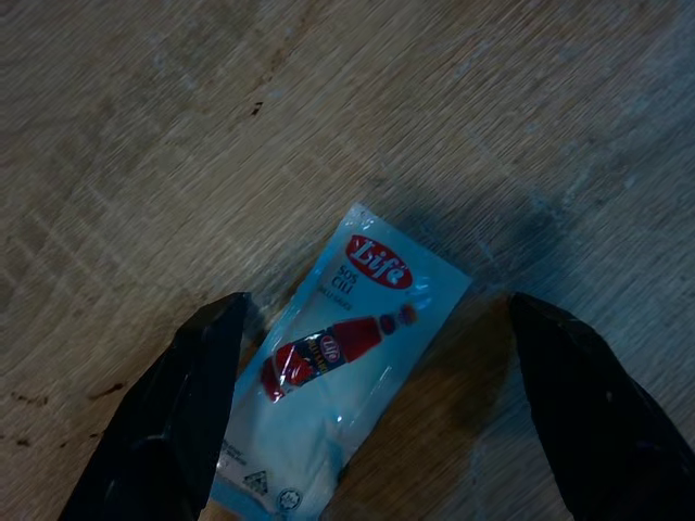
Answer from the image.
> what is distance of the sauce sachet at (336, 369) to the camera
Reply in plain English.
About 105 mm.
> What's the straight distance from the sauce sachet at (336, 369) over to point (21, 481)? Reply in plain English.
Around 85 mm, point to point.
> Taking depth into account, what's the distance between point (434, 468) and point (41, 441)? Reply in plain English.
approx 98 mm
> Let me check the distance from point (474, 293) to point (227, 454). Reply in plain English.
Roughly 72 mm.
> Point (496, 39) to point (53, 251), how far? Reply in plain English.
Estimated: 125 mm.
> How far is point (434, 468) from where the picture was taken? Reply in plain English.
103 mm.
